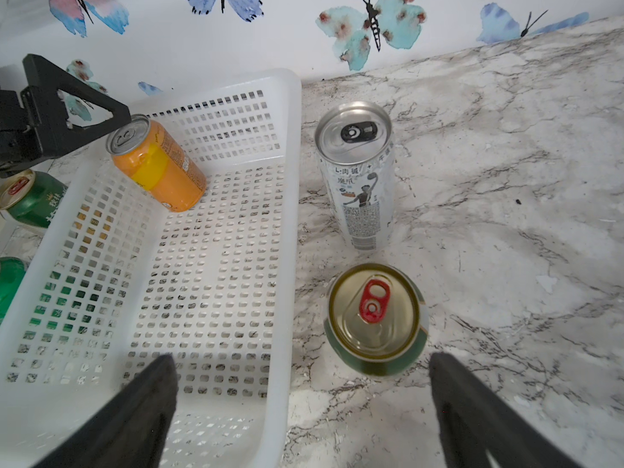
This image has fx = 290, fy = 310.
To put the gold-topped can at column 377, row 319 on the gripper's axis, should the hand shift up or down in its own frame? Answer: down
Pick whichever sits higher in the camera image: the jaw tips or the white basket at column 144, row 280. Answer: The white basket at column 144, row 280
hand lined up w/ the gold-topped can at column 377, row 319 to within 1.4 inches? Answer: No
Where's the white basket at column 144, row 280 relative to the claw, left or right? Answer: left
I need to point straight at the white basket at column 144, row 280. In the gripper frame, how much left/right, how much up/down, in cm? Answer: 19.0 to the left, 14.2 down
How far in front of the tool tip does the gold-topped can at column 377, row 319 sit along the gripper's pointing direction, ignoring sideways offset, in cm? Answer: 6.1
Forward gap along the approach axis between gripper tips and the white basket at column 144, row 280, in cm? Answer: 21.7
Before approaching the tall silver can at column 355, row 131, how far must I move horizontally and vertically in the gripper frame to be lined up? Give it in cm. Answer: 3.9 to the right, 4.5 up
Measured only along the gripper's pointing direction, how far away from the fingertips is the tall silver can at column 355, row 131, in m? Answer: 0.139
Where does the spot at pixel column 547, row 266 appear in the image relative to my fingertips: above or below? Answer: Above
